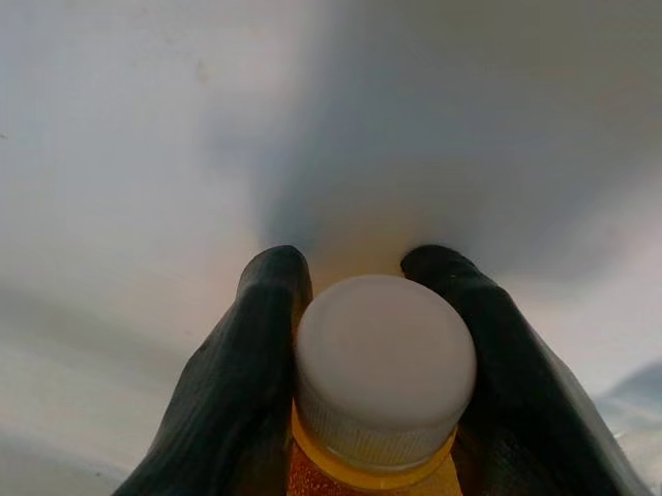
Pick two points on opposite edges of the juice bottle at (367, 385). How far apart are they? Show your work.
Physical span ≈ 2.6 cm
Opposite edges: (298, 384), (473, 389)
Apparent span = sqrt((473 - 298)^2 + (389 - 384)^2) = 175 px
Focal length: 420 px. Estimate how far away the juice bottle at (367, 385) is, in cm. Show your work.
Distance = focal length * physical span / apparent span = 420 * 2.6 / 175 = 6.2 cm
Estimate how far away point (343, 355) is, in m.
0.062
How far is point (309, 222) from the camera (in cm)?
9.9
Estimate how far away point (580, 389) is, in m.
0.063
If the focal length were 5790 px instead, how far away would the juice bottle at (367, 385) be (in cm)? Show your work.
Distance = focal length * physical span / apparent span = 5790 * 2.6 / 175 = 86.0 cm
